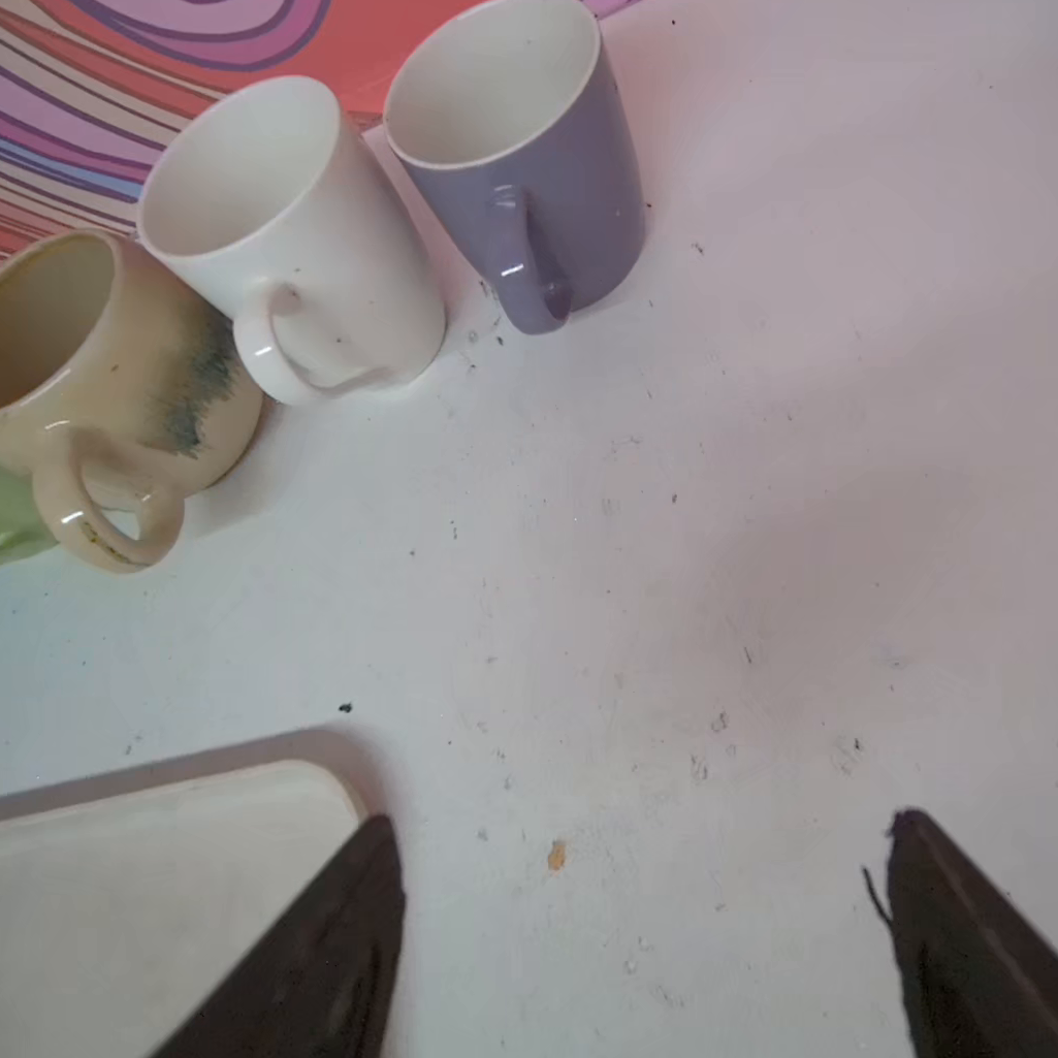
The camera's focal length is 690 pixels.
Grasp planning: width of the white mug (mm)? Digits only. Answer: 73
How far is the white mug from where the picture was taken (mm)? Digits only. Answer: 274
